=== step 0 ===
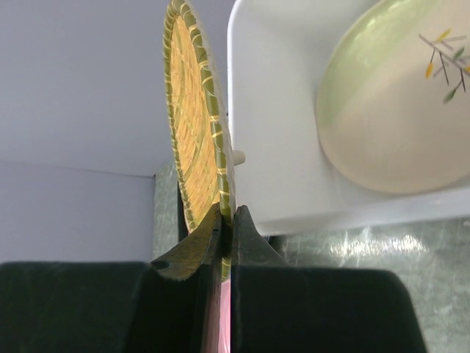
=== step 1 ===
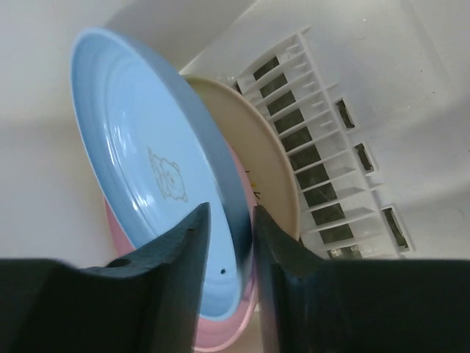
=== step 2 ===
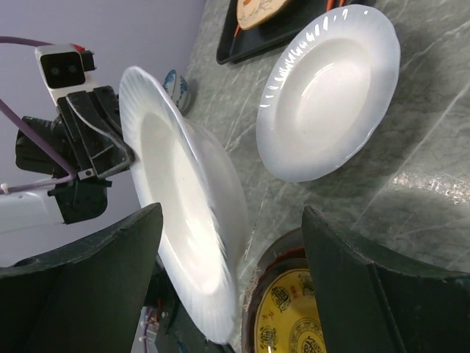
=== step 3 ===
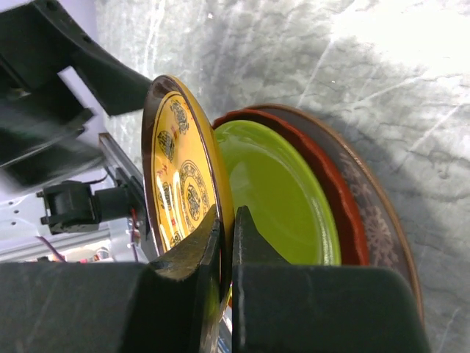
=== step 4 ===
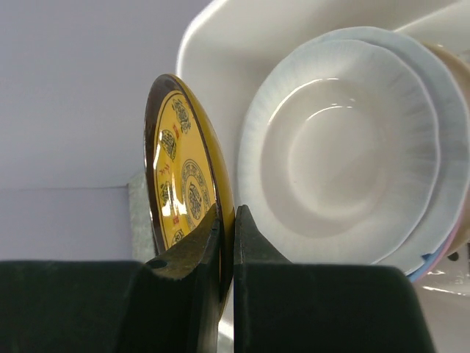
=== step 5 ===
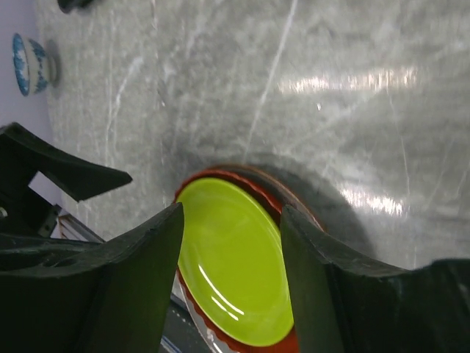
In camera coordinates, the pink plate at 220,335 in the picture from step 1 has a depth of 206 mm.
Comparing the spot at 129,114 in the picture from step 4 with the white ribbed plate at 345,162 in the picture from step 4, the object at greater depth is the spot at 129,114 in the picture from step 4.
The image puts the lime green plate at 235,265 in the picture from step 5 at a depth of 262 mm.
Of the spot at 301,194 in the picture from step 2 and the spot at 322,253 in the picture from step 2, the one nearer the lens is the spot at 322,253 in the picture from step 2.
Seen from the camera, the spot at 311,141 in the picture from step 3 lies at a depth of 150 mm.
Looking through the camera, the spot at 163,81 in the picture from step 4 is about 173 mm away.
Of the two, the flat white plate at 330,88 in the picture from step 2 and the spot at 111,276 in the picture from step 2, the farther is the flat white plate at 330,88 in the picture from step 2.
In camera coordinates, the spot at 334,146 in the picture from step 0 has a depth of 349 mm.
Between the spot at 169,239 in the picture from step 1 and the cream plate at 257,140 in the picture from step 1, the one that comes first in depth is the spot at 169,239 in the picture from step 1.
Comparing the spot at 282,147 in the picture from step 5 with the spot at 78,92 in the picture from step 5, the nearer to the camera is the spot at 282,147 in the picture from step 5.
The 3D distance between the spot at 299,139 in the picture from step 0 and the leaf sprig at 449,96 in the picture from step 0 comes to 151 mm.
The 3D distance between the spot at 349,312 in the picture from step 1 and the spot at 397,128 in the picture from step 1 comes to 175 mm.
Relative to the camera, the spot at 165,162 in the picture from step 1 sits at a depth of 200 mm.
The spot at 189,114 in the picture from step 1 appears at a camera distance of 121 mm.
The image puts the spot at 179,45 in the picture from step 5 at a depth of 300 mm.
